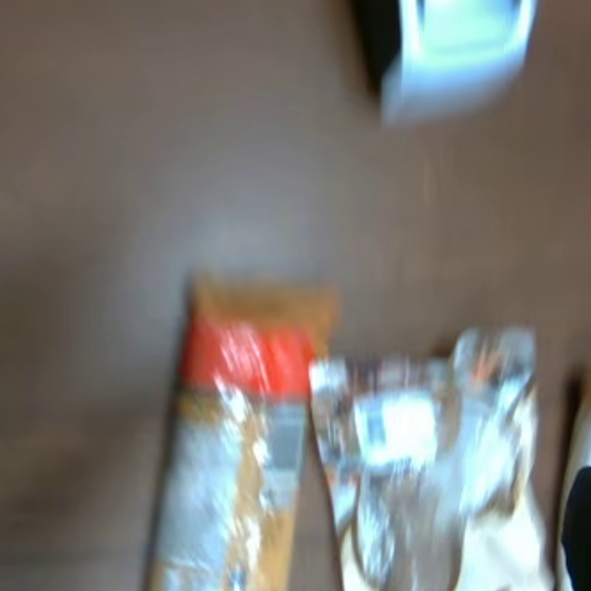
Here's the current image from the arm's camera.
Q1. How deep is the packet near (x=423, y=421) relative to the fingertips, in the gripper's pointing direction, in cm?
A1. About 21.8 cm, forward only.

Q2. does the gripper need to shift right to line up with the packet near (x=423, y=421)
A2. Yes.

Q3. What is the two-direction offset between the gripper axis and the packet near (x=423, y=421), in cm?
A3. Move 10.7 cm to the right and 15.6 cm down.

